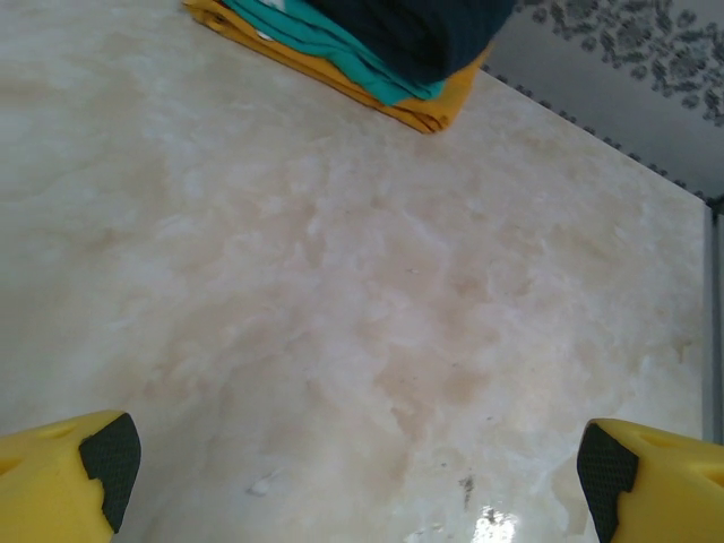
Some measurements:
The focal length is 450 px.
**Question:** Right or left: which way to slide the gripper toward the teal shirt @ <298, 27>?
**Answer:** left

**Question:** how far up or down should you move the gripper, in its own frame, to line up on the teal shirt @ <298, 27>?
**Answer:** up 94 mm

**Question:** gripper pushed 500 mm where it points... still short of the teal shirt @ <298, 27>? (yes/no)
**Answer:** no

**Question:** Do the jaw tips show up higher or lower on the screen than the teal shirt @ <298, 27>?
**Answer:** lower

